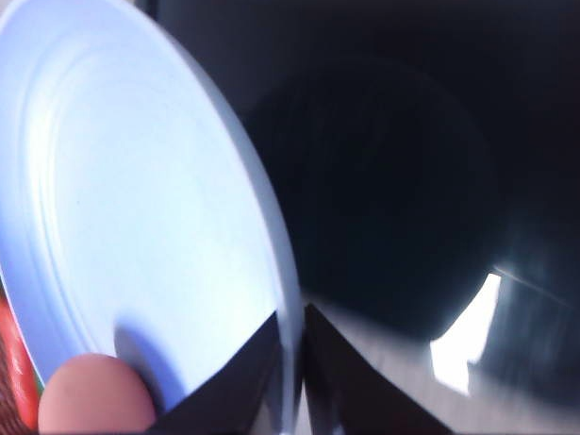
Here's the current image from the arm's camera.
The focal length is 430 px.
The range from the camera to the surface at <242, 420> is 68 millimeters.
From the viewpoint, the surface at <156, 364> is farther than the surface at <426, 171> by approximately 25 millimeters.
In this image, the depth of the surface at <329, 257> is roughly 194 millimeters.
